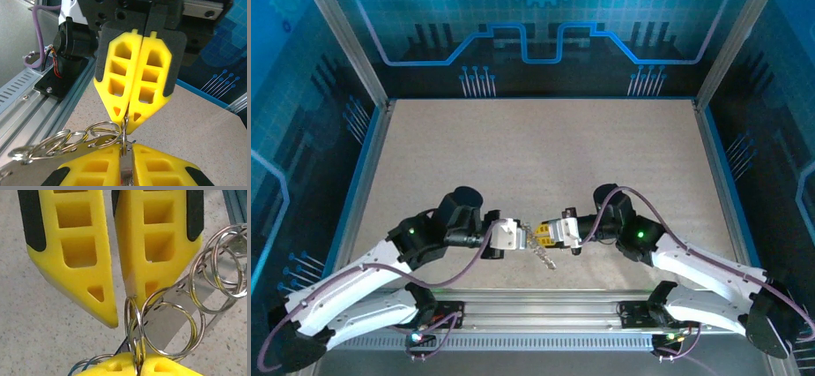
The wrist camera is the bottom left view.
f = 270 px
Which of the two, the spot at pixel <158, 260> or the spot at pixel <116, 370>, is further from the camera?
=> The spot at pixel <158, 260>.
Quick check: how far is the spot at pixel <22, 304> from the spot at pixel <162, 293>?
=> 36.3 centimetres.
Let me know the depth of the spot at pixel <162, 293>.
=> 9.6 centimetres.
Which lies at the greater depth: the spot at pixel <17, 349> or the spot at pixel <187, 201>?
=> The spot at pixel <17, 349>.
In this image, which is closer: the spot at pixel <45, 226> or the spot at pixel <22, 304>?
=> The spot at pixel <45, 226>.
